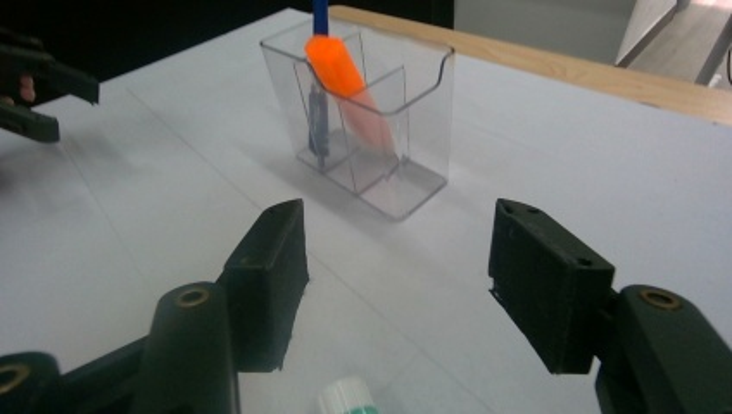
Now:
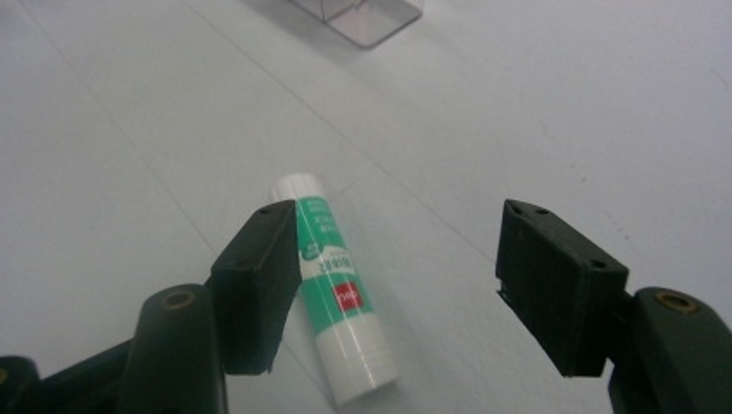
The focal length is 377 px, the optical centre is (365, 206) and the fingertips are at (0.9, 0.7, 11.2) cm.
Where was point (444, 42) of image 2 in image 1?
[473, 208]
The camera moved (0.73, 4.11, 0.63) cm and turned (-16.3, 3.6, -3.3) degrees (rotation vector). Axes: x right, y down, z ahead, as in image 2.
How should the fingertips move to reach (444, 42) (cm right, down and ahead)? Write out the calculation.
In image 1: (473, 208)
Lens distortion: small
Corrected for the turn = (473, 208) rotated by (16.3, -3.6, 3.3) degrees = (454, 105)
Disparity in y = 105 − 42 = 63 px
Pixels from centre = 105 − 206 = -101 px
Depth = (focal length × move down − pixels from centre × move ahead) / disparity = (377 × 4.11 − (-101) × 0.63) / 63 = (1549.47 − (-63.63)) / 63 = 1613.1 / 63 = 25.6 cm
Right of the camera = (x − centre x) × depth / focal length = (444 − 365) × 25.6 / 377 = 5.4 cm
Down from the camera = (y − centre y) × depth / focal length = (42 − 206) × 25.6 / 377 = -11.1 cm
From the fingertips = (right, down, depth) − fingertips = (5.4, -11.1, 25.6) − (0.9, 0.7, 11.2) = (4.5, -11.8, 14.4) cm
Is that point where the fingertips would close? no
